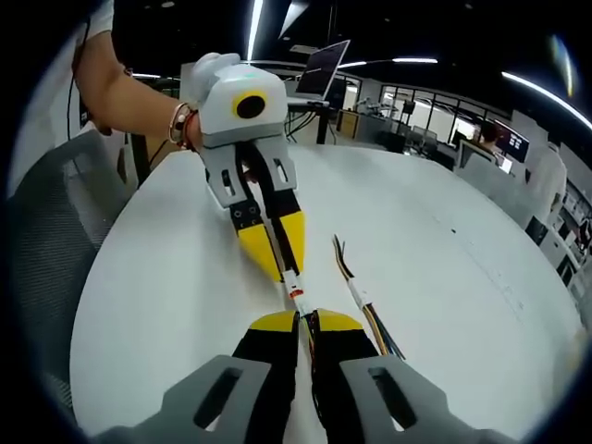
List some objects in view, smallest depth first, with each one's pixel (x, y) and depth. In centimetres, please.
1. computer monitor: [316, 79], 55.4 cm
2. computer monitor: [409, 105], 347.8 cm
3. black mesh chair: [429, 147], 387.6 cm
4. black mesh chair: [402, 129], 429.8 cm
5. computer monitor: [336, 93], 502.1 cm

